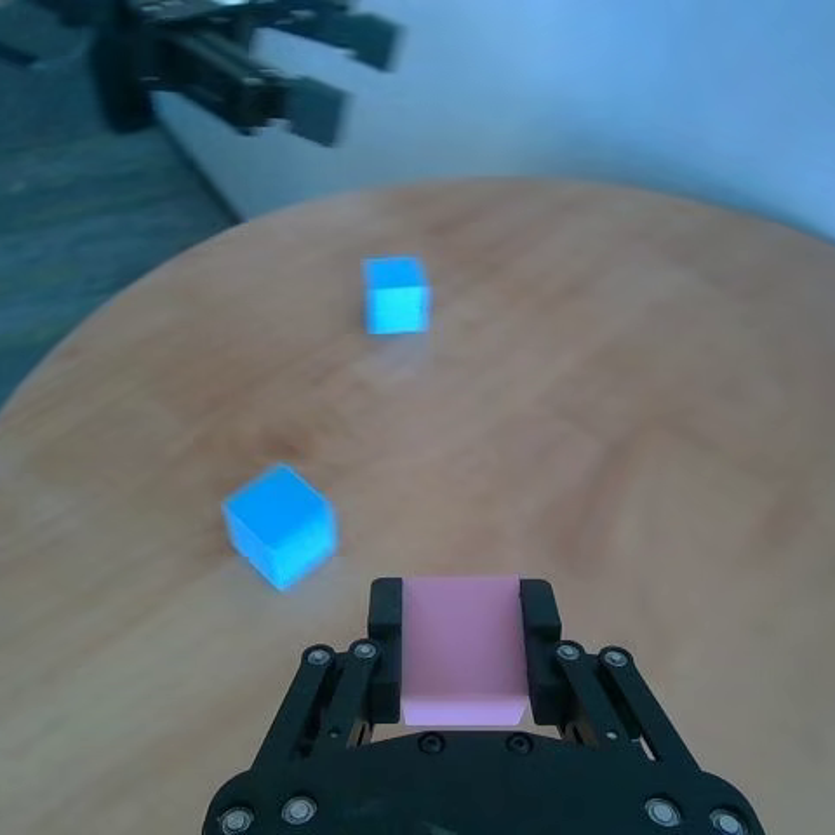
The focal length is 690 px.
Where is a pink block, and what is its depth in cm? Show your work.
Pixel: (463, 677)
Endpoints: (402, 651), (522, 651)
Size in the image = 522 − 402 = 120 px
Physical size ≈ 2.8 cm
Depth = focal length × physical size / size in the image = 690 × 2.8 / 120 = 16.1 cm
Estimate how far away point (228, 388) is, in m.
0.353
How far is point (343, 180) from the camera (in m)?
1.178
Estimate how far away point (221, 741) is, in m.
0.234
